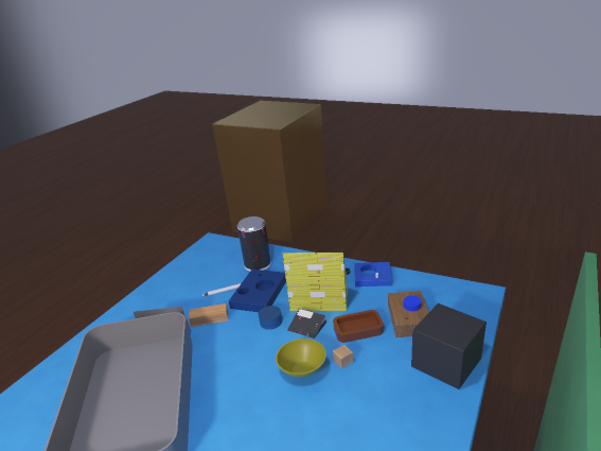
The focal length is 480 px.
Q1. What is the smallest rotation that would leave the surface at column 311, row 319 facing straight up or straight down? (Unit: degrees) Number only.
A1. 21

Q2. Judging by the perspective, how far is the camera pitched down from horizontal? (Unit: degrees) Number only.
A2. 28

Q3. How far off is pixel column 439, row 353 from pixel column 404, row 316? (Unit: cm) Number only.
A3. 14.7

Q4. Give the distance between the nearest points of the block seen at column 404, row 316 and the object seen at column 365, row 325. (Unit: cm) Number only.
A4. 2.0

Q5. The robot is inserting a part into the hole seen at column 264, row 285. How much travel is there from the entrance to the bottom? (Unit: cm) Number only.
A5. 1.2

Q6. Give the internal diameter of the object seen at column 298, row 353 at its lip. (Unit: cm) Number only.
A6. 8.5

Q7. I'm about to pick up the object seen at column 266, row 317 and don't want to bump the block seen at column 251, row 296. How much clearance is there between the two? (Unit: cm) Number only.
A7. 0.8

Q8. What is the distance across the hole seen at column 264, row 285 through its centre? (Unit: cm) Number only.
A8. 4.3

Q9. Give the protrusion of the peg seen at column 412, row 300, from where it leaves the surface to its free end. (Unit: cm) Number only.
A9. 1.3

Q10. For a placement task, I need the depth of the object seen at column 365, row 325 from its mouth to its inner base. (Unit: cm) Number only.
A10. 1.2

